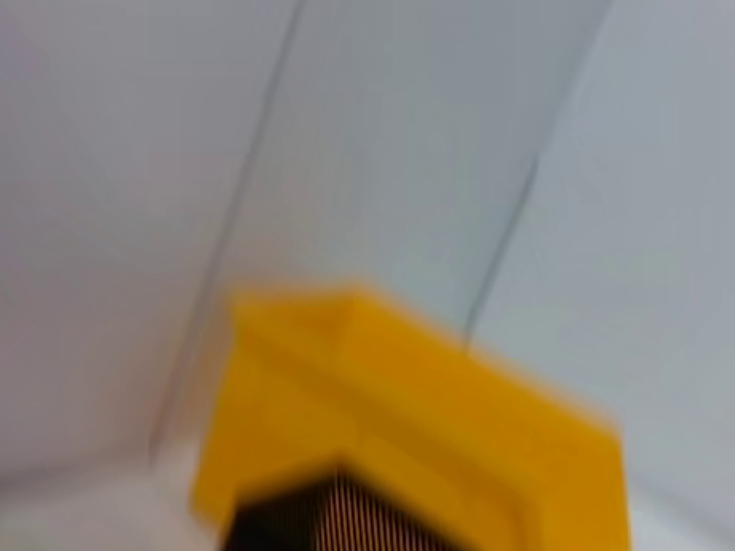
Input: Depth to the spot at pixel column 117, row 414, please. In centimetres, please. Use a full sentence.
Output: The range from the camera to the spot at pixel column 117, row 414 is 52.8 cm.
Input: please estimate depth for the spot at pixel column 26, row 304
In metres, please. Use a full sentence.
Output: From the lens, the spot at pixel column 26, row 304 is about 0.440 m away.
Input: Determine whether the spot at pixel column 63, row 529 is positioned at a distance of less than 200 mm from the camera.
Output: no
